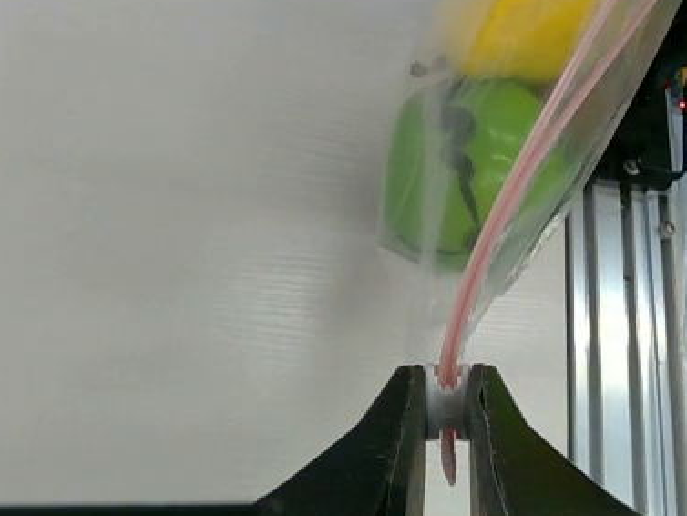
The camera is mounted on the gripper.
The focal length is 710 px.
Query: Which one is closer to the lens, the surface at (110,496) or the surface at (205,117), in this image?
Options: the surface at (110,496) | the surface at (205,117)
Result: the surface at (110,496)
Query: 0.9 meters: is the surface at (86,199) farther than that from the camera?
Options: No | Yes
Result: No
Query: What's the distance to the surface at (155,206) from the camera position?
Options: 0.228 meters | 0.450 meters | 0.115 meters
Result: 0.450 meters
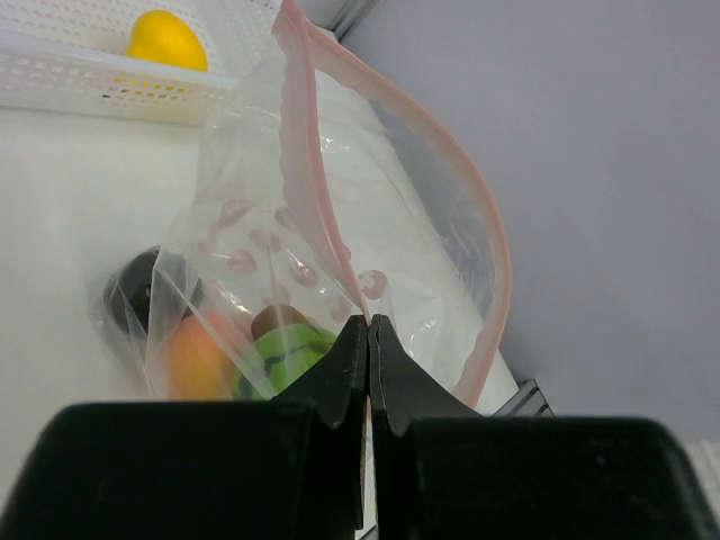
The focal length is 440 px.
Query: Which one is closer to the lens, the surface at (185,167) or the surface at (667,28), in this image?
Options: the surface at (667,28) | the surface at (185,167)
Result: the surface at (185,167)
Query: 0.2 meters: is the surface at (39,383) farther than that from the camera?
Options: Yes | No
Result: Yes
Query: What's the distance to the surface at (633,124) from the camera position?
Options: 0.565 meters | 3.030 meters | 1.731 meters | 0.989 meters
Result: 0.565 meters
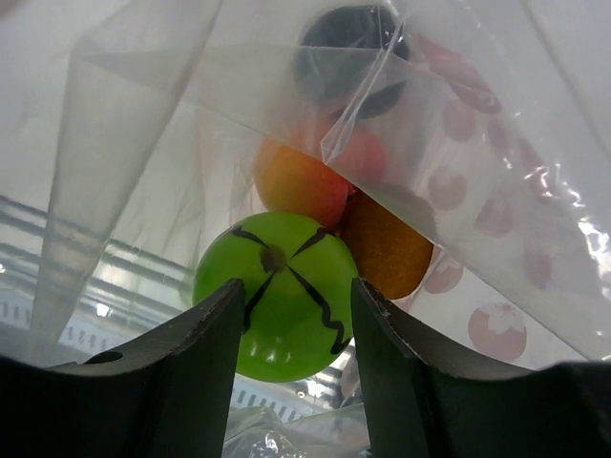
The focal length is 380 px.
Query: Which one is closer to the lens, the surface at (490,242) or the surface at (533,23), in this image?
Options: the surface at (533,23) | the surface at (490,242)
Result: the surface at (533,23)
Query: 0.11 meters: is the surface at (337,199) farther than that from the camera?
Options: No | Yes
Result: Yes
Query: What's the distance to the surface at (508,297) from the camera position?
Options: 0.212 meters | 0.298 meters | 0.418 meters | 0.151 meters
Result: 0.298 meters
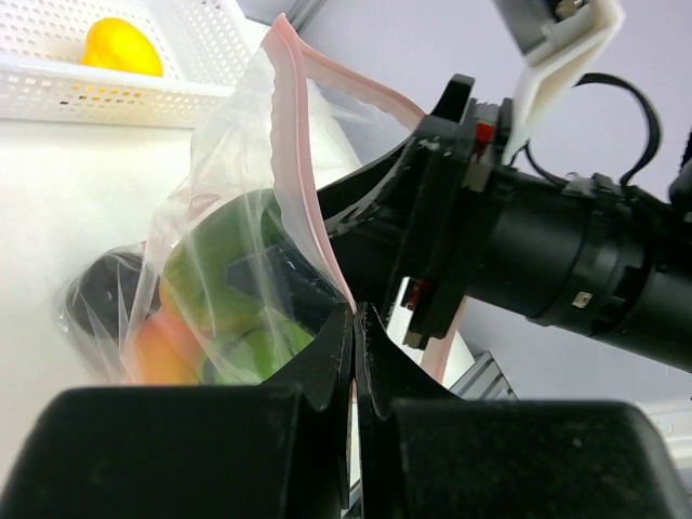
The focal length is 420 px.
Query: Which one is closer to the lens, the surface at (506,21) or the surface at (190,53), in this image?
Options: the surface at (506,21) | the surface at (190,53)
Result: the surface at (506,21)
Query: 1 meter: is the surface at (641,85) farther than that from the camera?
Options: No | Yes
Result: No
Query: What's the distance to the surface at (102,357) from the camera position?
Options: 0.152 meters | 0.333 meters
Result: 0.333 meters
